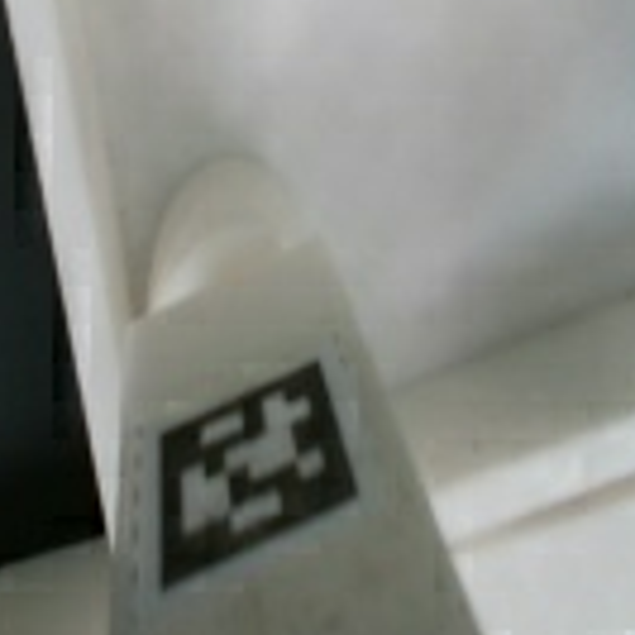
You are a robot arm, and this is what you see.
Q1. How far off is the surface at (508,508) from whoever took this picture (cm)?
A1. The camera is 13.8 cm from the surface at (508,508).

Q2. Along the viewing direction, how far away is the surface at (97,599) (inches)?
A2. I'd say 5.8 in.

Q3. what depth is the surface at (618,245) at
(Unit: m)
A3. It's roughly 0.161 m from the lens.

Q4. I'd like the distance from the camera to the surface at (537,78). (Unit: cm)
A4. About 15.1 cm.

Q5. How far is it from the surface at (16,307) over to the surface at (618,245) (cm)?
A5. The distance is about 12.1 cm.

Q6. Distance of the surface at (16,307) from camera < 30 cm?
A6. yes

